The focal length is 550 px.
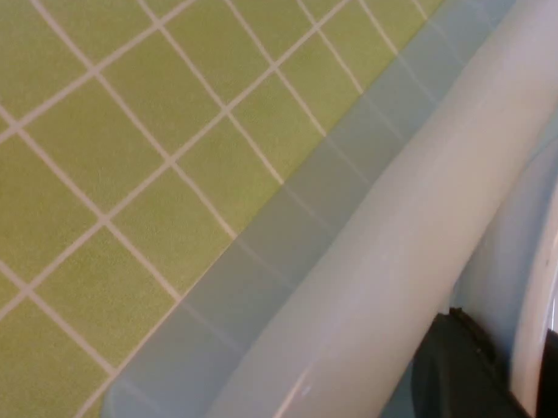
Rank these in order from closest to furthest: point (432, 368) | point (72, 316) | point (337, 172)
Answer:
1. point (432, 368)
2. point (72, 316)
3. point (337, 172)

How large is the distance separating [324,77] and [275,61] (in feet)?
0.106

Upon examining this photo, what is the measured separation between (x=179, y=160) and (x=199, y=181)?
0.013m

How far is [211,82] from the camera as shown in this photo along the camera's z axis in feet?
0.840

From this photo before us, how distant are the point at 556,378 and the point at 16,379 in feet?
0.574

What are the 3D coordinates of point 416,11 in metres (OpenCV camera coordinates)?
(0.085, -0.122, 0.346)

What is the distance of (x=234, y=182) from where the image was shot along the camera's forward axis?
0.842 ft

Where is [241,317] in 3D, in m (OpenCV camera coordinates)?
(-0.017, 0.049, 0.245)

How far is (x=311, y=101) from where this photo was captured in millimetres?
289

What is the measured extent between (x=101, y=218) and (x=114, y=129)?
0.038 metres

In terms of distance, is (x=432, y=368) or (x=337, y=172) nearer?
(x=432, y=368)

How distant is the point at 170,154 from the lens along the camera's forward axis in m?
0.240

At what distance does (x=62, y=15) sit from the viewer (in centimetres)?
22.0

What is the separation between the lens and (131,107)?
0.233 metres

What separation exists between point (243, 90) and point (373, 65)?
0.091 metres

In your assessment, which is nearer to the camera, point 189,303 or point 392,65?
point 189,303

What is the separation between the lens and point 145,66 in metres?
0.238

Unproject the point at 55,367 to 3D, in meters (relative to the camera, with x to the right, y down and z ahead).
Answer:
(-0.083, 0.059, 0.202)

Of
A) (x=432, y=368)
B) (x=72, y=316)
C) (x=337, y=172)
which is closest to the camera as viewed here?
(x=432, y=368)

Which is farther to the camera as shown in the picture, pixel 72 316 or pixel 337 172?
pixel 337 172

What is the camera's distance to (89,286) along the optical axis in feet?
0.698

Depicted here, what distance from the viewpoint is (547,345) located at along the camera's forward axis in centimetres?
10.1
